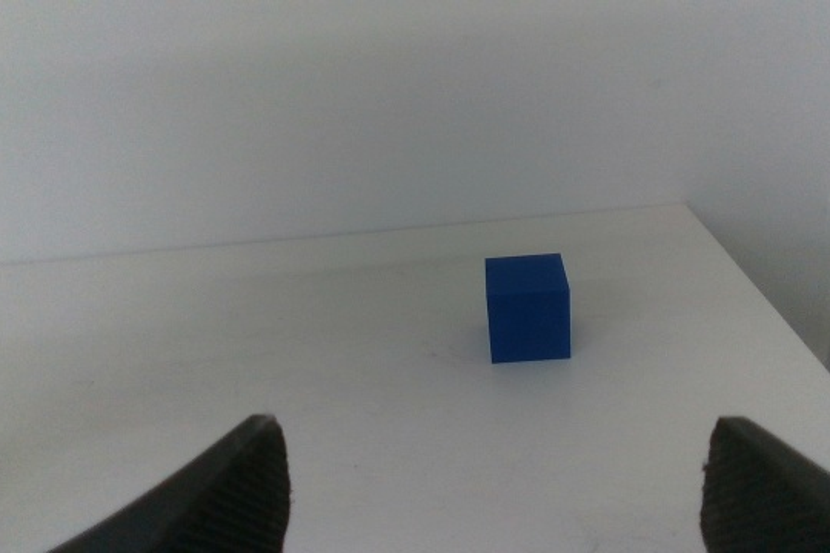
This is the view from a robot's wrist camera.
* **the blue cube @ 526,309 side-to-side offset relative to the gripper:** 3.3 centimetres to the right
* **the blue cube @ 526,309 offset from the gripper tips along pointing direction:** 29.8 centimetres
